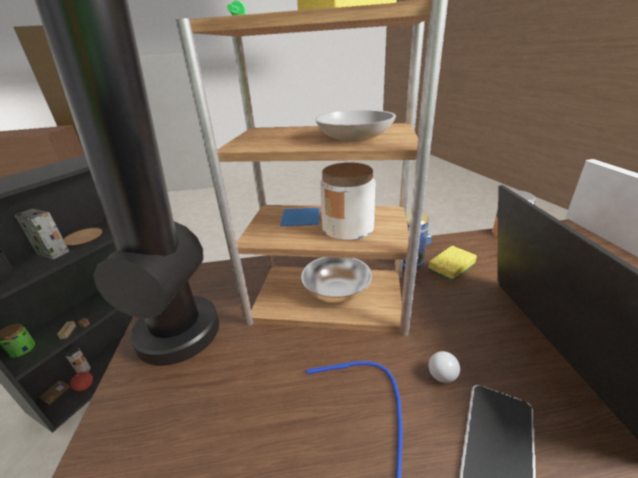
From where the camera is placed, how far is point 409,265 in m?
0.490

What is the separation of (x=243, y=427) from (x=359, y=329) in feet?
0.795

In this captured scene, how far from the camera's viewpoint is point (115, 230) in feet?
1.452

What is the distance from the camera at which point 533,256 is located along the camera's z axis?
51.3 cm

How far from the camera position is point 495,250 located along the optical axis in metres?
0.779

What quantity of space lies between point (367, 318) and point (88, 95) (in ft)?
1.667

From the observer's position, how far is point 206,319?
577 millimetres

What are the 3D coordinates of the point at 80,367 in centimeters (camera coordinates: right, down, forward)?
(-109.9, 59.5, 150.2)

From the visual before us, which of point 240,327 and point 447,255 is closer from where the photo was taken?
point 240,327

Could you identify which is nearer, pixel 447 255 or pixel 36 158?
pixel 447 255

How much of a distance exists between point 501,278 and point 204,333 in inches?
22.47

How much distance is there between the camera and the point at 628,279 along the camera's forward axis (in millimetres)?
349

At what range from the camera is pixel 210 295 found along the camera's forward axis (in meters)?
0.690

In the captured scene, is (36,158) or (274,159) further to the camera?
(36,158)

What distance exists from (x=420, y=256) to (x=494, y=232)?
0.868 ft

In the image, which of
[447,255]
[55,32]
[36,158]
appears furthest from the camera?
[36,158]

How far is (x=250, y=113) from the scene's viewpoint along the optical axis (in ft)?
1.890

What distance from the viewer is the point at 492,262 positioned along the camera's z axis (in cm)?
73.8

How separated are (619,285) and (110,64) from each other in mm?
606

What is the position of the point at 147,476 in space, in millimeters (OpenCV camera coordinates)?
(-208, 289, 395)

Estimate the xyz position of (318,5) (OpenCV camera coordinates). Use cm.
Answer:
(0.0, -27.4, 38.3)

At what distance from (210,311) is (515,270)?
555mm

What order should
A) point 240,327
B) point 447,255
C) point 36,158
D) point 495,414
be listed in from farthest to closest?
1. point 36,158
2. point 447,255
3. point 240,327
4. point 495,414
